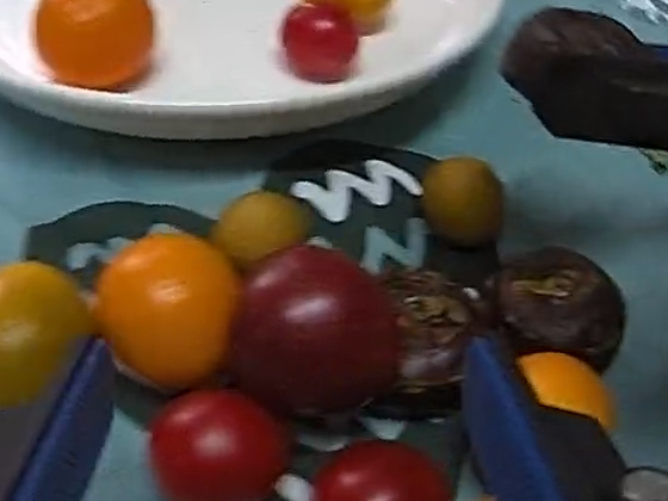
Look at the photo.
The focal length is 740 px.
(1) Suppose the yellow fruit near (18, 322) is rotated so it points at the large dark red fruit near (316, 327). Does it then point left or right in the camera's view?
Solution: right
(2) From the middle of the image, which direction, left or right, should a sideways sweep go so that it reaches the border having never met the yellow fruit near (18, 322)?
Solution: right
